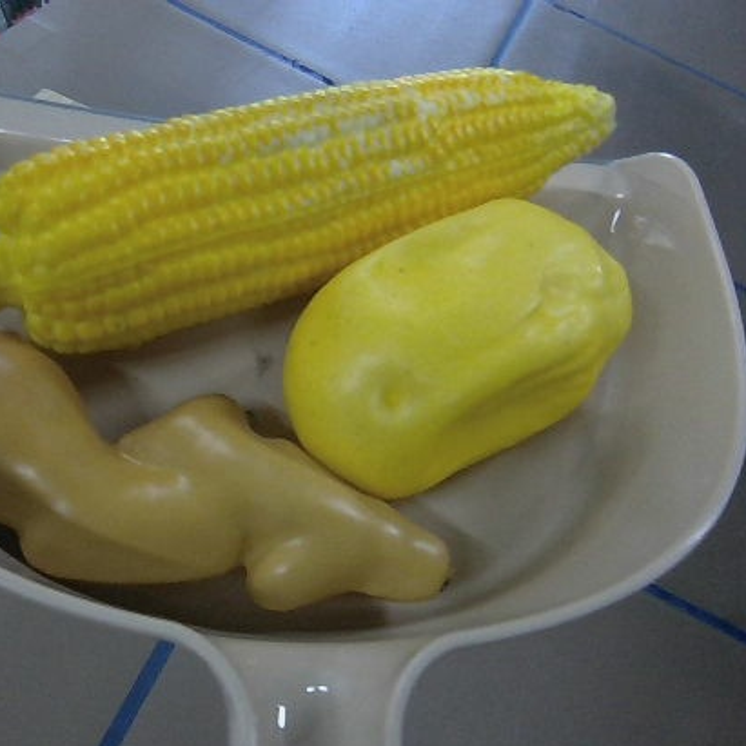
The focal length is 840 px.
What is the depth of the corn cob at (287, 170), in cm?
20.3
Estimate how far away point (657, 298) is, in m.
0.23
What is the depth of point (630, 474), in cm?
21.6
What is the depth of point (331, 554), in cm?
19.2
